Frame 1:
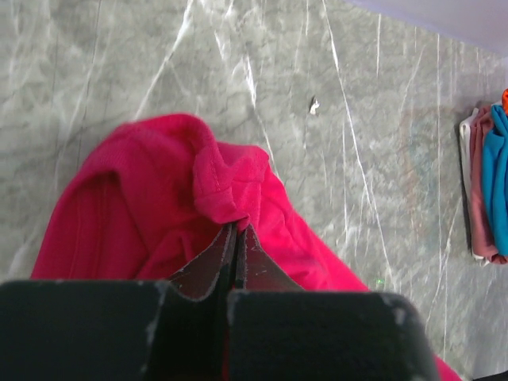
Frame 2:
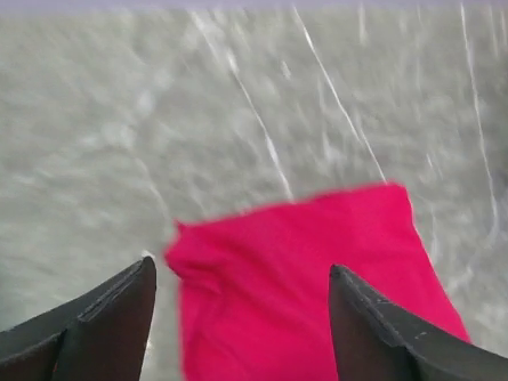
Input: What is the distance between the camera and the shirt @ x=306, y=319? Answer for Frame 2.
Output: 36.6 centimeters
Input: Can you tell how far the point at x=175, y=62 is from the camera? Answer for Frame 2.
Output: 47.6 centimeters
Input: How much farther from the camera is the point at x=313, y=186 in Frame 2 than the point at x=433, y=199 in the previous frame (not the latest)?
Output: 8.1 centimeters
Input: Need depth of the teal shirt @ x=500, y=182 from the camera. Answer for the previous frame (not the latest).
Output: 39.1 centimeters
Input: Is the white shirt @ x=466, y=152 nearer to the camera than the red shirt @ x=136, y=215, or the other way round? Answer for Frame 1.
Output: the red shirt
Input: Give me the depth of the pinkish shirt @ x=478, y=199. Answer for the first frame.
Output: 41.4 centimeters
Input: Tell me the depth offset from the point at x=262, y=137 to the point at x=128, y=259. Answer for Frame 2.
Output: -7.4 centimeters
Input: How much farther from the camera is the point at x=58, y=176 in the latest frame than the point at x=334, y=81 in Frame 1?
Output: 15.0 centimeters
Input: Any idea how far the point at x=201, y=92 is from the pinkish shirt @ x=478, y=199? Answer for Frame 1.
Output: 41.4 centimeters
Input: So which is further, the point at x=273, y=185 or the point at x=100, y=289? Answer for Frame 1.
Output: the point at x=273, y=185
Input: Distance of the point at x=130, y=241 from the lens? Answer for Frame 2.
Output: 39.6 centimeters
